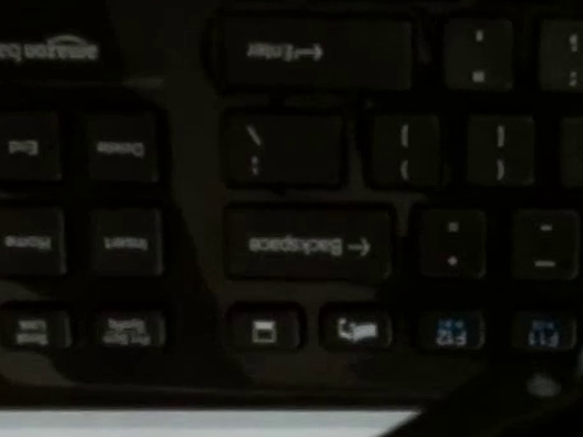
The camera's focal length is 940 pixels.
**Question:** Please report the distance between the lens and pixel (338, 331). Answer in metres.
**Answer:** roughly 0.193 metres

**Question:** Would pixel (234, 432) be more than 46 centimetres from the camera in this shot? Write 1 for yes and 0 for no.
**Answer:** 0

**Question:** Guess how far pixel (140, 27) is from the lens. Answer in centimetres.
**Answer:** roughly 19.4 centimetres

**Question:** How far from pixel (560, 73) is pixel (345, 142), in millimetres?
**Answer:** roughly 45 millimetres

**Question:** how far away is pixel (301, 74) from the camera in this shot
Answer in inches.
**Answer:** roughly 7.4 inches

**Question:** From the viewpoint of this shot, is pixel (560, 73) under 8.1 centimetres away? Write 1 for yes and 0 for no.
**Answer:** 0

